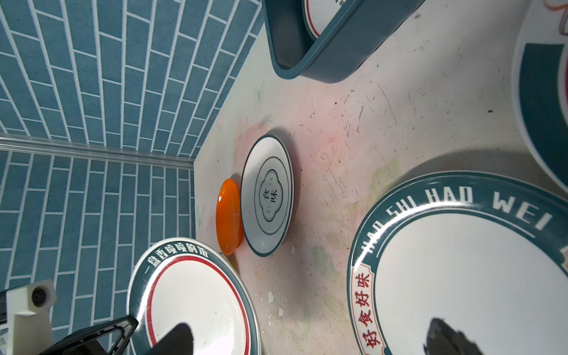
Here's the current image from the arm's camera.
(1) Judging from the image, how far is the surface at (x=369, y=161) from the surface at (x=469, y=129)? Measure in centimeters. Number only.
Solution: 8.9
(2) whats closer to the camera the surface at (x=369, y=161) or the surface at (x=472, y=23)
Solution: surface at (x=472, y=23)
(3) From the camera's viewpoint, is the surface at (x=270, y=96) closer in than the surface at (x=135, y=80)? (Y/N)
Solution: Y
